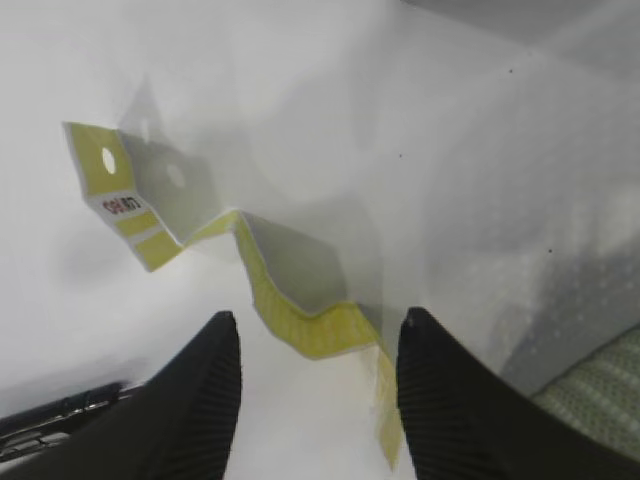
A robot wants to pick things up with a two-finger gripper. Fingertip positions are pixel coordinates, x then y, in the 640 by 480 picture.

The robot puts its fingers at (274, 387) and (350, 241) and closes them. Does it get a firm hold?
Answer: Yes

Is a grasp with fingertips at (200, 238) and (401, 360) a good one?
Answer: Yes

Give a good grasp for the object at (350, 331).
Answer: [[267, 345], [311, 271]]

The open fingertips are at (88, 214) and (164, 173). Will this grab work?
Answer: Yes

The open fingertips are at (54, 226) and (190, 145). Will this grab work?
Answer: Yes

